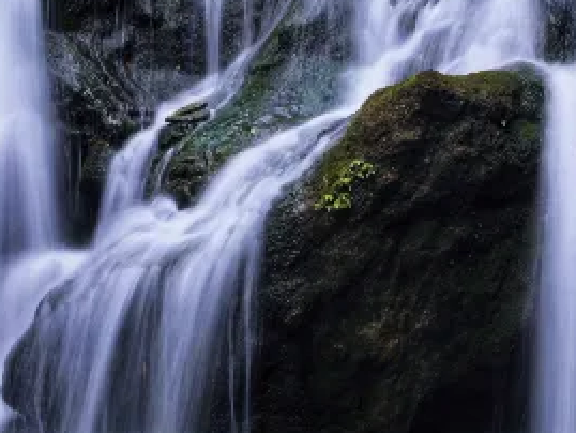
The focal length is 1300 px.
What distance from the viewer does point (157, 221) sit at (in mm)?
13001

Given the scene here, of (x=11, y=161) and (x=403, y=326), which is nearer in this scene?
(x=403, y=326)

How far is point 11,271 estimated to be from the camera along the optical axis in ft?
44.8

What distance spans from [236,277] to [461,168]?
2111 millimetres

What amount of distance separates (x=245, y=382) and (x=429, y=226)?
2.02 meters

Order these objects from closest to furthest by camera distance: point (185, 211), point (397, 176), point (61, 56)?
point (397, 176) → point (185, 211) → point (61, 56)

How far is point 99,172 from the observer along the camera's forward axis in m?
14.4

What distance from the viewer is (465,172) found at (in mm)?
10911

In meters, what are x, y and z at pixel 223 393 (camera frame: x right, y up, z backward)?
(-0.53, -1.47, -11.13)

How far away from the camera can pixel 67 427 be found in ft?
36.9

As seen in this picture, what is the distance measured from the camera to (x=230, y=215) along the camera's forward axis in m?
11.7

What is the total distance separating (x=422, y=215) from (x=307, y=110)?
4036mm

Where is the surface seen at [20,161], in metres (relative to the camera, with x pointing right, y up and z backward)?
(-2.87, 0.60, -14.41)

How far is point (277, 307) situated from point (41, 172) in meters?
4.51

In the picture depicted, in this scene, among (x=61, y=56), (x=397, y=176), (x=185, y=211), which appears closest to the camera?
(x=397, y=176)

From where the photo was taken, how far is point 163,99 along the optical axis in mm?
15786

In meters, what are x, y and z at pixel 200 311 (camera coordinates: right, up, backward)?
(-0.74, -0.80, -11.23)

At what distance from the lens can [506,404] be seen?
1112 centimetres

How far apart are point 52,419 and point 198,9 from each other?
21.9 ft

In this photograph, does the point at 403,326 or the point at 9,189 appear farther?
the point at 9,189

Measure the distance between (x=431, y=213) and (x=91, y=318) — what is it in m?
3.09

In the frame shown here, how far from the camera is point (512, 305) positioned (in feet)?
36.1

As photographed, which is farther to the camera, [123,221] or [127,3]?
[127,3]
